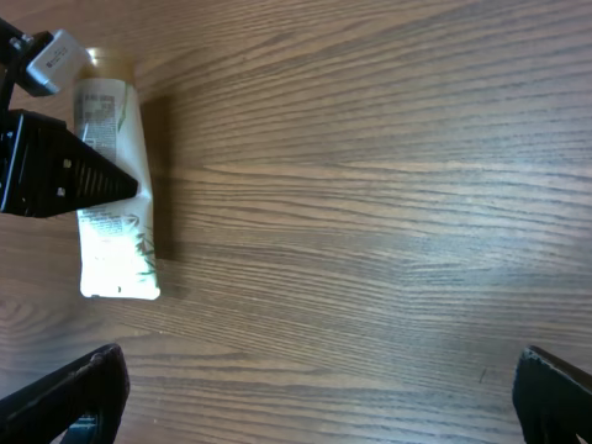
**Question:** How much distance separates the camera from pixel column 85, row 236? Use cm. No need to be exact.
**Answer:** 35cm.

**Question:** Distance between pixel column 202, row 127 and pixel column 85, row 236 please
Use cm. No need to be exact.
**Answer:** 14cm.

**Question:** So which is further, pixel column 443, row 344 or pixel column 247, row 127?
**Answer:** Pixel column 247, row 127.

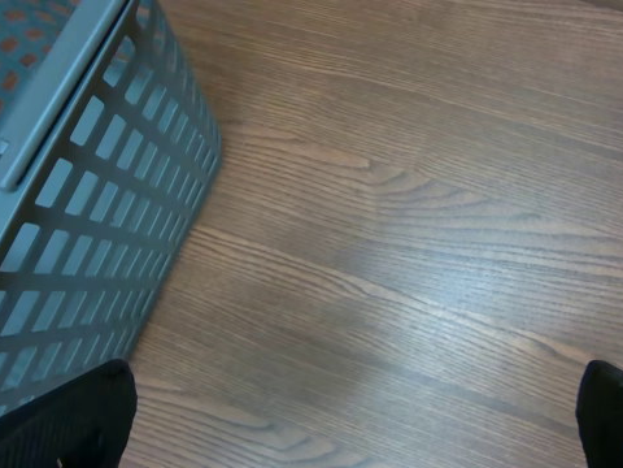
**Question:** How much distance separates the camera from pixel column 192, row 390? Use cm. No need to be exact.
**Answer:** 44cm.

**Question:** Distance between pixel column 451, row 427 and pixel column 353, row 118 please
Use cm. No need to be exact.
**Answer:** 33cm.

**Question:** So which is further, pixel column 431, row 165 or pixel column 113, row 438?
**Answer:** Pixel column 431, row 165.

